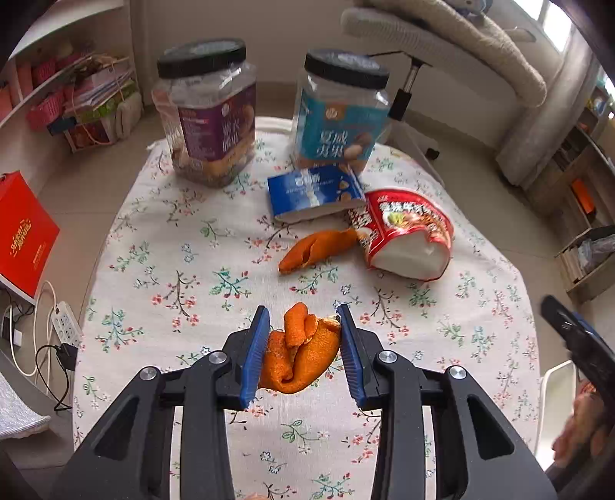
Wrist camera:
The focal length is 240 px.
What distance is point (257, 344) from the camera at (millimetres)? ~91 mm
What distance is point (313, 262) from the camera at (millimetres)? ~230 mm
What distance is point (260, 366) from the camera at (millimetres)? ~90 mm
